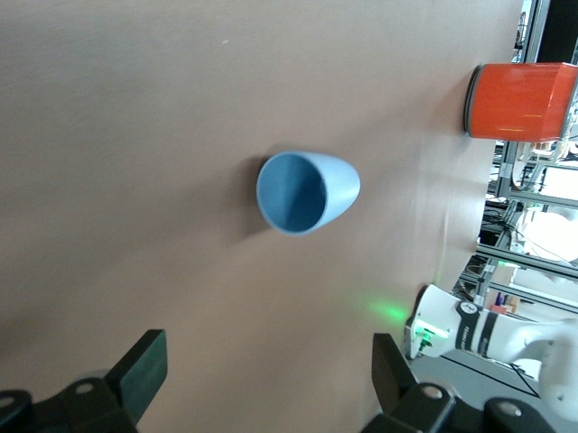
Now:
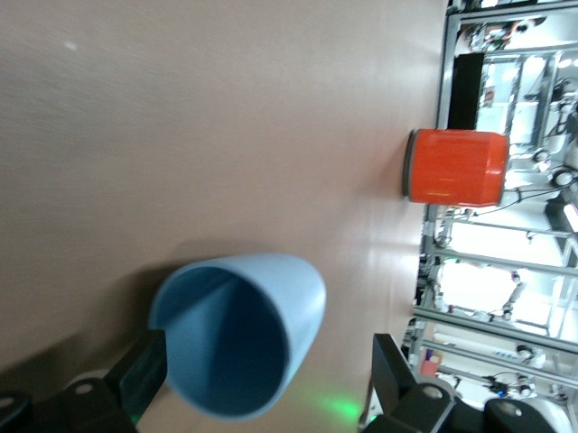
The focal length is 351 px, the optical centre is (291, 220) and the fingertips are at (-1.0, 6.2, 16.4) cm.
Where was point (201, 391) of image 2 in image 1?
[280, 223]
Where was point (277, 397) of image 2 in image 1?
[319, 228]
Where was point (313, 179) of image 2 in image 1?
[363, 112]
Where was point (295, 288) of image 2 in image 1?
[338, 176]
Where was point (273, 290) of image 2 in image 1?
[325, 172]
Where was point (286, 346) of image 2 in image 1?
[326, 201]
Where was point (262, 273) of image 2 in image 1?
[321, 163]
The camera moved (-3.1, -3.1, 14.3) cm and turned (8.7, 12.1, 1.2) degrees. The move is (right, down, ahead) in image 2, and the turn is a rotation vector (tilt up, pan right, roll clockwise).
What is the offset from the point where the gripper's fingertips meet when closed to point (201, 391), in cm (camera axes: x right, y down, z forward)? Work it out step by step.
Same point in image 1: (280, 223)
Lens distortion: small
Without the rotation = (280, 223) rotated by (-8.7, -12.1, -1.2) degrees = (204, 279)
Parallax in y = 279 - 391 = -112 px
Pixels from centre = 279 - 220 = 59 px
Depth = (focal length * move down - pixels from centre * move ahead) / parallax = (351 * (-3.1) - 59 * 14.3) / (-112) = (-1088.1 - 843.7) / (-112) = -1931.8 / (-112) = 17.2 cm
Right of the camera = (x - centre x) * depth / focal length = (201 - 291) * 17.2 / 351 = -4.4 cm
Down from the camera = (y - centre y) * depth / focal length = (391 - 220) * 17.2 / 351 = 8.4 cm
Offset = (right, down, depth) - fingertips = (-4.4, 8.4, 17.2) - (-1.0, 6.2, 16.4) = (-3.4, 2.2, 0.8) cm
Would closing now pinch that exact spot? no
